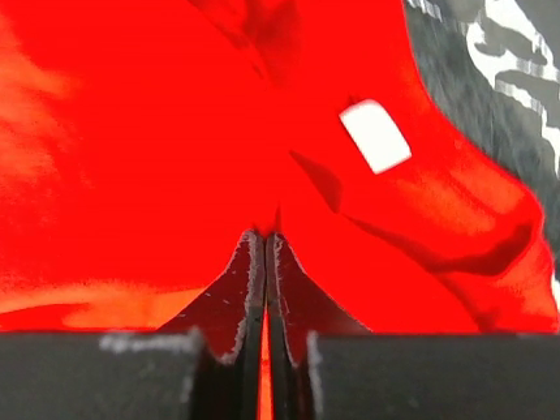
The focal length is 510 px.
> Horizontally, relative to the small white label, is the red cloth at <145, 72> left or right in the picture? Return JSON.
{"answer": "left"}
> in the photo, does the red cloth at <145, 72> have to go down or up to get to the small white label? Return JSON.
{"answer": "down"}
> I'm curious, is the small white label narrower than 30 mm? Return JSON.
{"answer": true}
